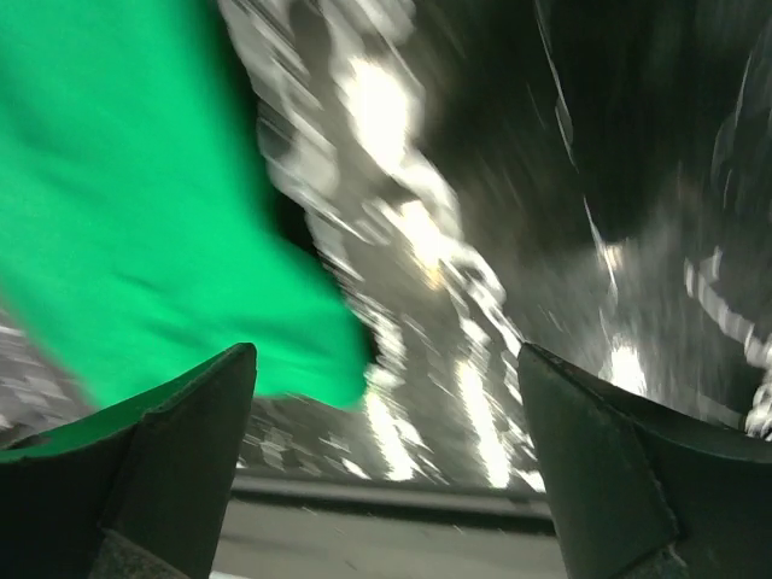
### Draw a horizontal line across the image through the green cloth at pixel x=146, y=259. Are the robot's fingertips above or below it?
In the image, the robot's fingertips are below the green cloth at pixel x=146, y=259.

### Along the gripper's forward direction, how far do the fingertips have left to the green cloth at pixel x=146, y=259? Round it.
Something like 0.08 metres.

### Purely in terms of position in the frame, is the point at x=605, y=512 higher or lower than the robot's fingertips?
In the frame, the point at x=605, y=512 appears lower than the robot's fingertips.

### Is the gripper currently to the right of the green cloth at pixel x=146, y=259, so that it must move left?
Yes

